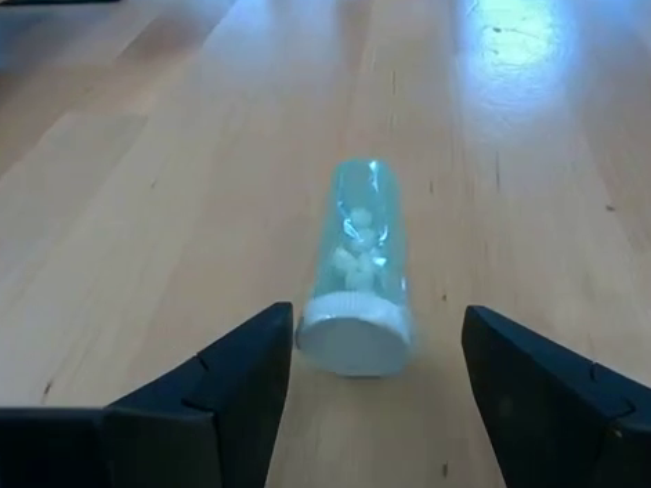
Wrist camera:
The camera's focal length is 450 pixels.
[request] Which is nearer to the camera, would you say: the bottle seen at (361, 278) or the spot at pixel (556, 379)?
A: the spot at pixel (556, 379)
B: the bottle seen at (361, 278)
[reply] A: the spot at pixel (556, 379)
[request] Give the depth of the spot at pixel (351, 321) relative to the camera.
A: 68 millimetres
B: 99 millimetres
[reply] B: 99 millimetres
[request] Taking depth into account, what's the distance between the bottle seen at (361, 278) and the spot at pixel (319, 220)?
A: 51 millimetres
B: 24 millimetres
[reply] A: 51 millimetres
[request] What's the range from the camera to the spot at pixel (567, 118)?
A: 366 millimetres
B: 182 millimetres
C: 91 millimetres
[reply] B: 182 millimetres
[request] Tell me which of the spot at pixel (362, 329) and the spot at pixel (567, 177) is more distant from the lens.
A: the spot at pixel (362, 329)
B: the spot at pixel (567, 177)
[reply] B: the spot at pixel (567, 177)
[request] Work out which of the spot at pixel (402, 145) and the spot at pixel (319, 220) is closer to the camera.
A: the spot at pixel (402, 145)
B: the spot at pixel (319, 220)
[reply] B: the spot at pixel (319, 220)
